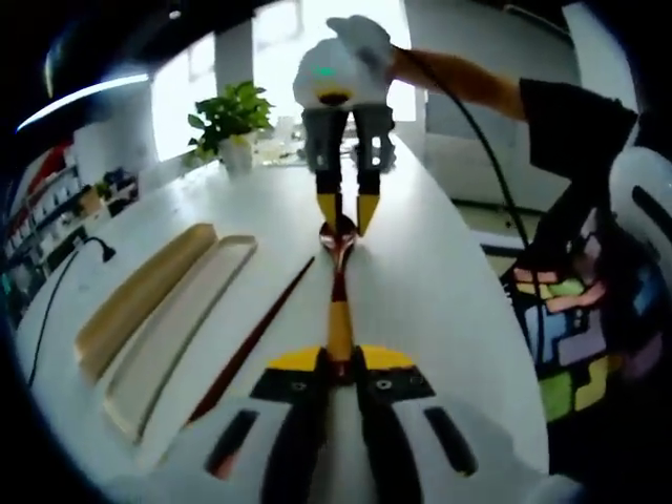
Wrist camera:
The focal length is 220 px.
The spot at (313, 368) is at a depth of 8.8 centimeters.
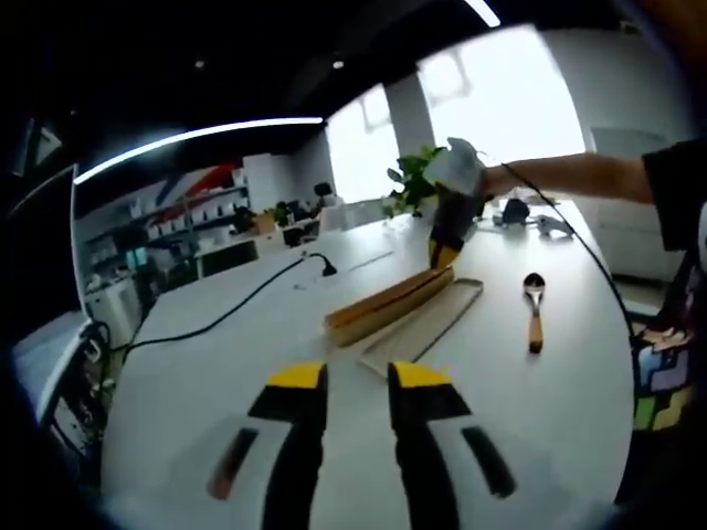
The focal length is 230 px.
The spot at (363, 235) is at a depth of 103.5 centimeters.
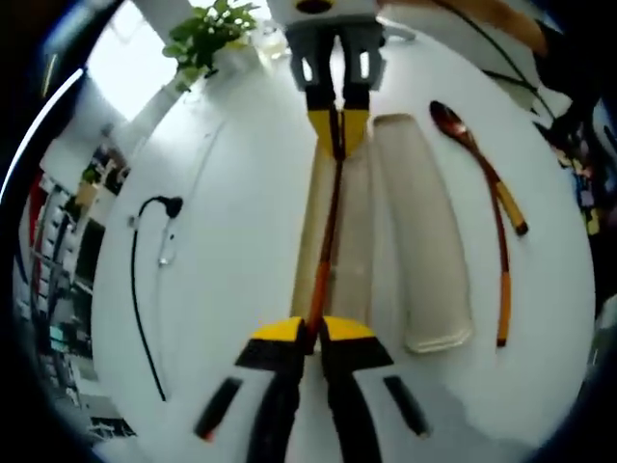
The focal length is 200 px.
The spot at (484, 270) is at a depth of 11.6 centimeters.
